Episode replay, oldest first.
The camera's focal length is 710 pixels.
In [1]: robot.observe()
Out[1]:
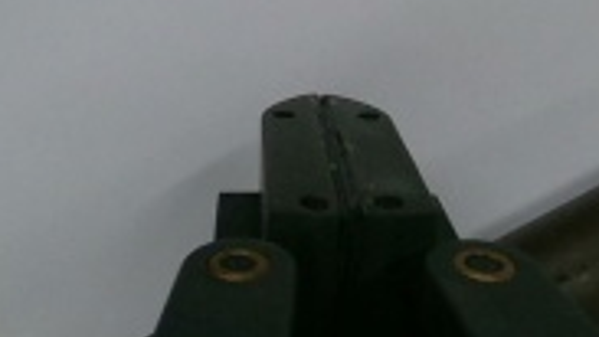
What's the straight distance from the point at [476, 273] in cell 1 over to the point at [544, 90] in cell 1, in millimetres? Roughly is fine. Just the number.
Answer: 58
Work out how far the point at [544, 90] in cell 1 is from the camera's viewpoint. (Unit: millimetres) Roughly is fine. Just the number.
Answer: 122
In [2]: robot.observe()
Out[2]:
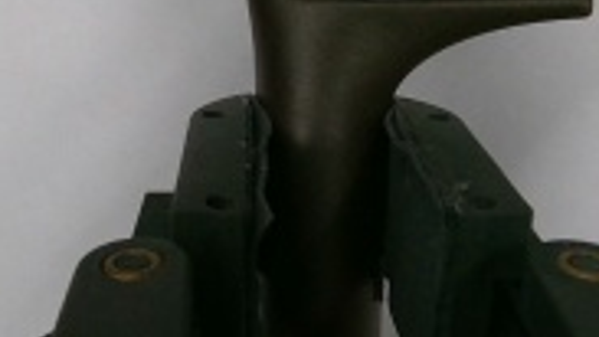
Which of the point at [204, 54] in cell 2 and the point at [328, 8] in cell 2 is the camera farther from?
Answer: point at [204, 54] in cell 2
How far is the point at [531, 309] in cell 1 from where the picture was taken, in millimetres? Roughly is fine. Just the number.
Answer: 69
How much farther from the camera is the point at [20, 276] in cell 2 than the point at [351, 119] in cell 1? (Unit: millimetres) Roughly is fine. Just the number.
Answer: 50
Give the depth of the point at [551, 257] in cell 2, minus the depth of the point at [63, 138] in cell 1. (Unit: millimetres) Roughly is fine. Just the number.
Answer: -53
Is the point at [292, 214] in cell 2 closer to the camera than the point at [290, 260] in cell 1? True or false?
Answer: false
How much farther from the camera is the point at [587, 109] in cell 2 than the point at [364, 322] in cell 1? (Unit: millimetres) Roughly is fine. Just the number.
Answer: 56
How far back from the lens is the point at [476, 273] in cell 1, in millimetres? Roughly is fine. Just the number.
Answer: 74
